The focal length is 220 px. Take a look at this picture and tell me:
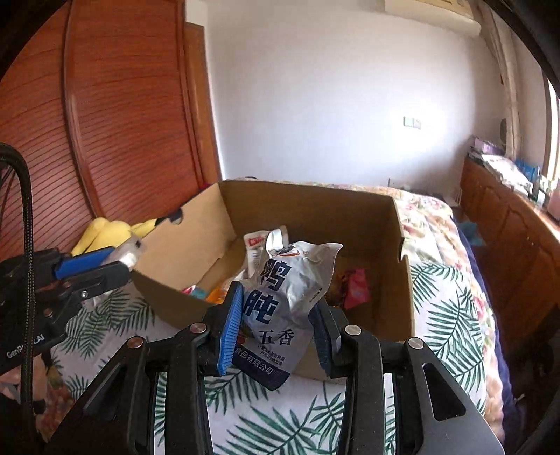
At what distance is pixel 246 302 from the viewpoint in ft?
0.355

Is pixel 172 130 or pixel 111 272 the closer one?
pixel 111 272

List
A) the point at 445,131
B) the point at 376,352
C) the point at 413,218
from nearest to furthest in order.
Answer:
1. the point at 376,352
2. the point at 413,218
3. the point at 445,131

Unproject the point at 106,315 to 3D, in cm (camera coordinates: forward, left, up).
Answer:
(26.8, 29.2, -14.5)

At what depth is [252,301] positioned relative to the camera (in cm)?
10.6

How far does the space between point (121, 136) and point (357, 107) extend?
1711mm

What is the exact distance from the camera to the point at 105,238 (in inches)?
22.27

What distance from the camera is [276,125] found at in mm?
1851

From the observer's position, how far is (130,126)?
71.3 cm

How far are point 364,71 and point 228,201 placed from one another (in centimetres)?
175.4

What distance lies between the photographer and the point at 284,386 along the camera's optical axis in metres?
0.193

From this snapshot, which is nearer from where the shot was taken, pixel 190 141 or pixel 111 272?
pixel 111 272

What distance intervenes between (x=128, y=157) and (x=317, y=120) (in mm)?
1540

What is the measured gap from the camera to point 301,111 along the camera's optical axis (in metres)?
1.697

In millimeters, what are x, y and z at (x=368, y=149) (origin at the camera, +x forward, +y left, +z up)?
(1678, -826, 733)

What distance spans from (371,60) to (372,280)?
185.3 cm

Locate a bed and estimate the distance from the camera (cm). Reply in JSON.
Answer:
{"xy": [451, 298], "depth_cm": 24.7}

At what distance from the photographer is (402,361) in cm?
5.9
